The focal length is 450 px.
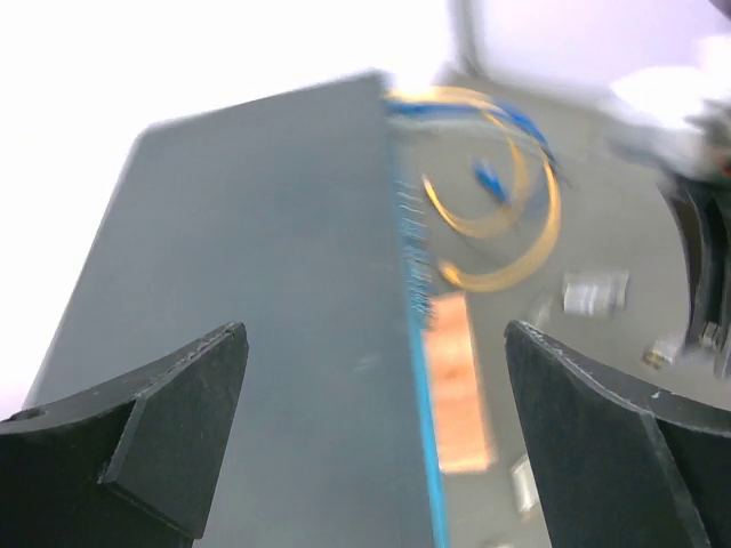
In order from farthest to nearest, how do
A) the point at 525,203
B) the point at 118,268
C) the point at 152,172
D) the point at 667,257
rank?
the point at 525,203, the point at 667,257, the point at 152,172, the point at 118,268

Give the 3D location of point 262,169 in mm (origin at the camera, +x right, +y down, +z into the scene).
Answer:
(-100, -96, 408)

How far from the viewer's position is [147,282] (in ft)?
1.192

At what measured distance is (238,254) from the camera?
1.168 ft

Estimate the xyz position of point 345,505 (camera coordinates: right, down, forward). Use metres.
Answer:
(-0.014, 0.121, 0.233)

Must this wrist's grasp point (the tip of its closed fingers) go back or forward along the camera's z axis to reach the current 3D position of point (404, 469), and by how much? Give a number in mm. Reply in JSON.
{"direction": "forward", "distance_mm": 86}

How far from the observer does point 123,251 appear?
0.392m

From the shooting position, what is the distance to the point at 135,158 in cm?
47.3

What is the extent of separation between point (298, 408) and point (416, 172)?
1.856 ft

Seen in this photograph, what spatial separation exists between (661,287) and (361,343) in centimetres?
44.8

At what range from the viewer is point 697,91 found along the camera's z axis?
190 millimetres

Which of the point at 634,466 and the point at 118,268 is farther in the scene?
the point at 118,268

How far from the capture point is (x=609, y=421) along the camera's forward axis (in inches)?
3.22

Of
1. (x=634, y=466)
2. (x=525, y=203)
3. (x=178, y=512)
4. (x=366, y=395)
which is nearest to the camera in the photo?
(x=634, y=466)

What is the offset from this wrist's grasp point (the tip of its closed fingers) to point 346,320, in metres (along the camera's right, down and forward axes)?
(-0.017, 0.011, 0.148)

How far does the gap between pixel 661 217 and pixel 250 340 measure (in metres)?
0.564

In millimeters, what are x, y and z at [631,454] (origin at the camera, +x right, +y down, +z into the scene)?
(44, 31, 75)

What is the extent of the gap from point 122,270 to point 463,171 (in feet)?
1.749

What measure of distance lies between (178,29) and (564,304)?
57.4 centimetres

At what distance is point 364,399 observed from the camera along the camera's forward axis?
0.263 metres

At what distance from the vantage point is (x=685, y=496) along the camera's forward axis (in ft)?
0.203

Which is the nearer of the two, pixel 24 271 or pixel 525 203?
pixel 24 271

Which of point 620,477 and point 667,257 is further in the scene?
point 667,257

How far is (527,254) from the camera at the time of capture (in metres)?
0.623

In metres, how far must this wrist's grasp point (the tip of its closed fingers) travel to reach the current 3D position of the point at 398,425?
0.120

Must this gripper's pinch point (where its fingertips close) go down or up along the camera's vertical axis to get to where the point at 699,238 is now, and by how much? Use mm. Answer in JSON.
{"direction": "up", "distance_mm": 40}

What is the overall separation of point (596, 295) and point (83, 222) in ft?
2.069
